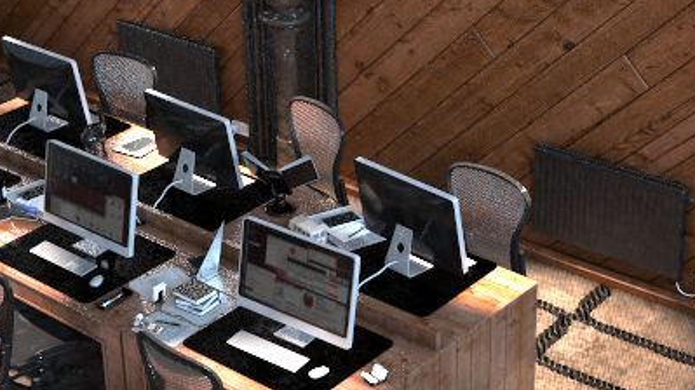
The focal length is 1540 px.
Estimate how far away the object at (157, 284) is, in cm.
828.8
